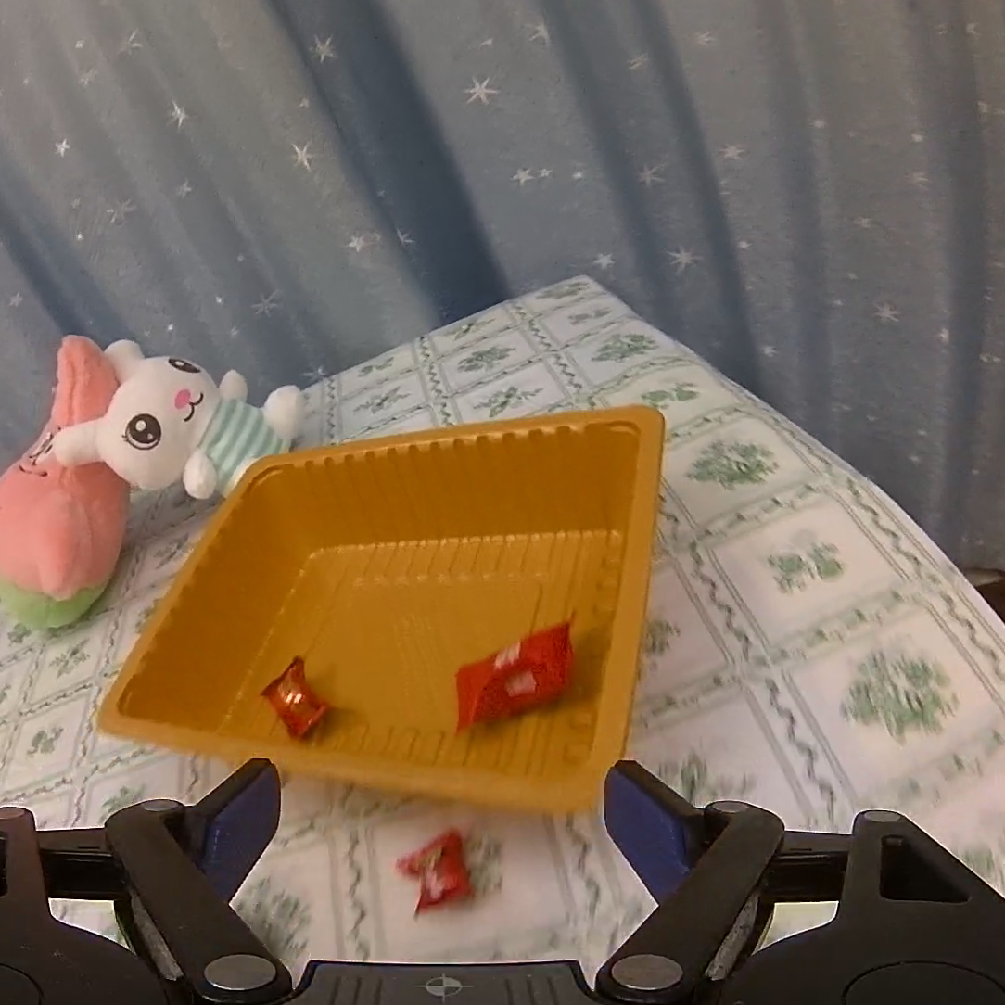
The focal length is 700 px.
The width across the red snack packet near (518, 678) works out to 0.03 m.
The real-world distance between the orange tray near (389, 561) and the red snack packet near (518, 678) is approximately 0.15 m.
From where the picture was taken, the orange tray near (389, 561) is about 0.43 m away.
